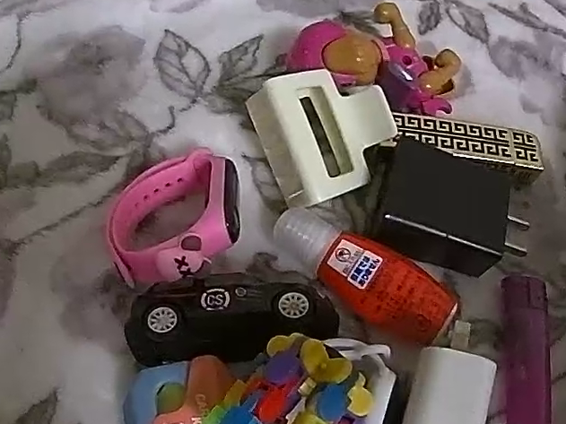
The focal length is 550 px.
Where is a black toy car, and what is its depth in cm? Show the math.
Pixel: (229, 315)
Edge pixels: (125, 325), (337, 312)
Apparent span = √((337 − 125)² + (325 − 312)²) = 212 px
True span ≈ 7.2 cm
Depth = focal length × true span ÷ apparent span = 550 × 7.2 ÷ 212 = 18.7 cm
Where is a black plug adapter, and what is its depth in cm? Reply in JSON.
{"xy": [444, 216], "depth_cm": 19.8}
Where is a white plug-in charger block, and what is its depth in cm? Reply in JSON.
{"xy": [448, 409], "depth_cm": 16.1}
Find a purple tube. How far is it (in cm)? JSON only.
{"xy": [526, 364], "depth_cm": 19.4}
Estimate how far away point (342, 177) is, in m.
0.21
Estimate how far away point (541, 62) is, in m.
0.26
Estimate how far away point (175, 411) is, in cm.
18.2
